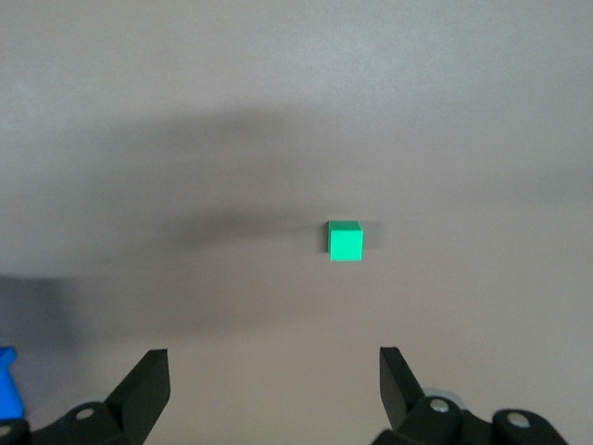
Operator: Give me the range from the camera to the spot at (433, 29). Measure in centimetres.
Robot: Looks like 36 centimetres.
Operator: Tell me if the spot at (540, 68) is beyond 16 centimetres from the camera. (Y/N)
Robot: Y
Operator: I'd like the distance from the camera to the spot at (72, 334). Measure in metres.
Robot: It's roughly 0.48 metres from the lens.
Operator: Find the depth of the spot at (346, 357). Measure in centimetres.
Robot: Depth: 49 centimetres.
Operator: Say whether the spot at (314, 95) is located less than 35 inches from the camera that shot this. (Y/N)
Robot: Y
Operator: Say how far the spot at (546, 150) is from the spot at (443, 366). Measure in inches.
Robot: approx 12 inches
